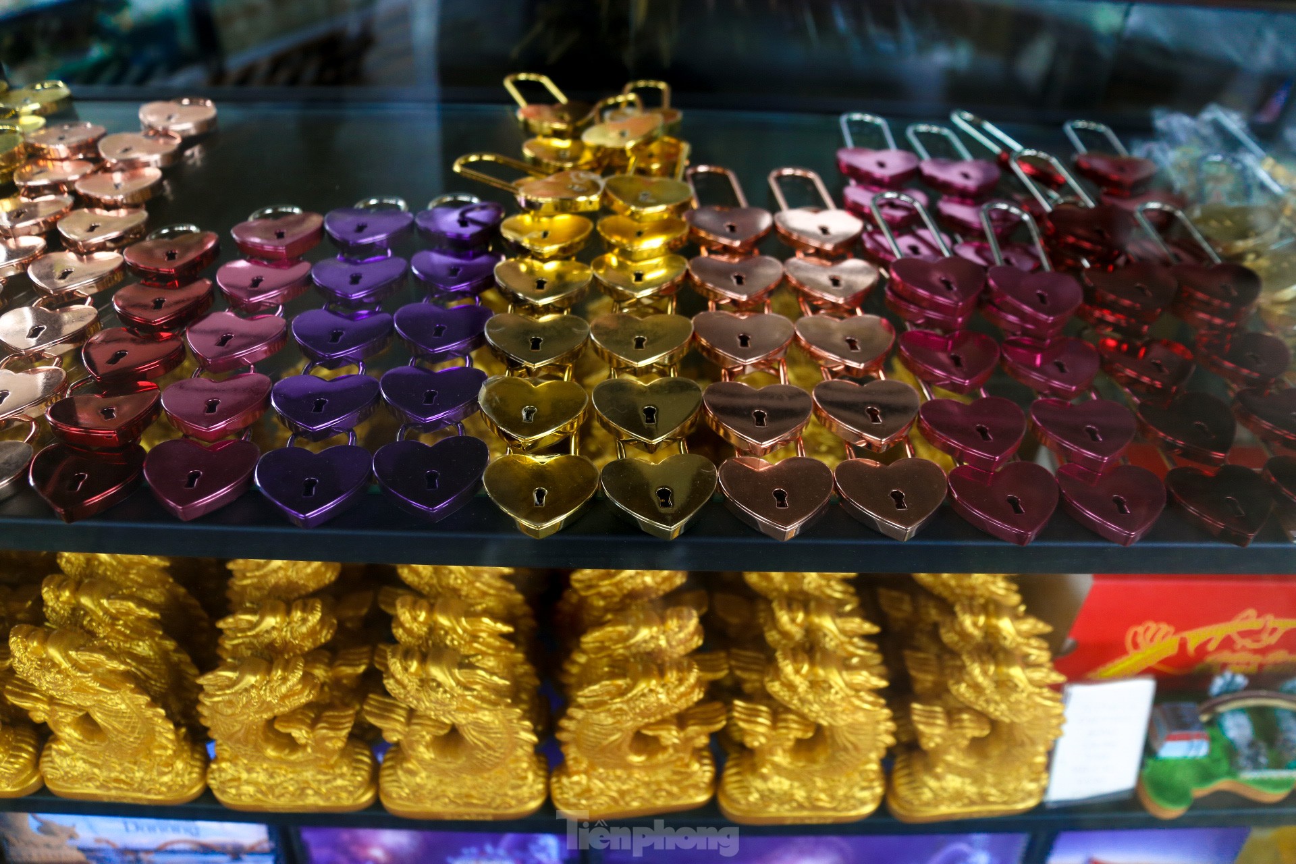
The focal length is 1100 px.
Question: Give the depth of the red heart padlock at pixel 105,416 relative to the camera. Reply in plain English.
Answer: From the viewpoint of this photo, the red heart padlock at pixel 105,416 is 37 centimeters away.

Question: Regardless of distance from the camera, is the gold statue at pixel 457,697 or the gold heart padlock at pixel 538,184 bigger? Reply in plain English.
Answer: Setting the gold statue at pixel 457,697 against the gold heart padlock at pixel 538,184, the bigger one is the gold statue.

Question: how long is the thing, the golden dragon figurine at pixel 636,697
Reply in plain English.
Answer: The real-world length of the golden dragon figurine at pixel 636,697 comes to approximately 10 centimeters.

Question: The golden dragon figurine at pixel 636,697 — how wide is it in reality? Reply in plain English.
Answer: The true width of the golden dragon figurine at pixel 636,697 is 6 centimeters.

